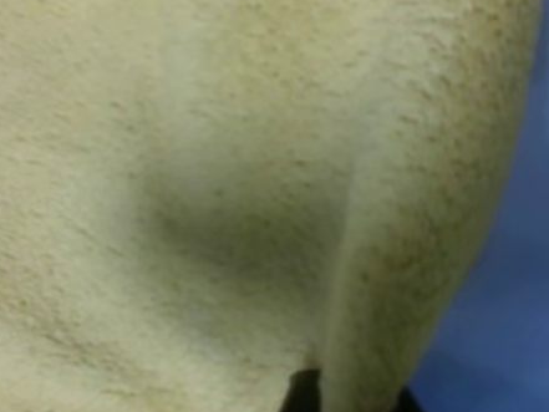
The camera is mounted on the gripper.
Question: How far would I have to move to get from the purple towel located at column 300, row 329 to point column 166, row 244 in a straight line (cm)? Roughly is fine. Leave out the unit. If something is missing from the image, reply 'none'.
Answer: none

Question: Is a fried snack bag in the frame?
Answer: No.

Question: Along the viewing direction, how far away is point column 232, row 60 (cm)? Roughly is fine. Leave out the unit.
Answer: 12

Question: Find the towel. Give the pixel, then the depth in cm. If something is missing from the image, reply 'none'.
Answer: column 161, row 189, 13 centimeters

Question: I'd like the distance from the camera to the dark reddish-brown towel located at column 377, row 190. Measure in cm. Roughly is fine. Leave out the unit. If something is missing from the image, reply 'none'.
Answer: none

